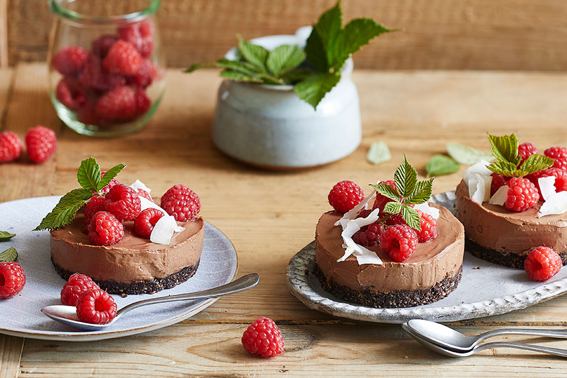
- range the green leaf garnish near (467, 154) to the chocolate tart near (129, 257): 30.0 cm
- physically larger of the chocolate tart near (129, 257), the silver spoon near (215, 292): The silver spoon
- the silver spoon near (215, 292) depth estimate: 60.2 cm
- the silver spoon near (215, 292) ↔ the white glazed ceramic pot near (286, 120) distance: 19.6 cm
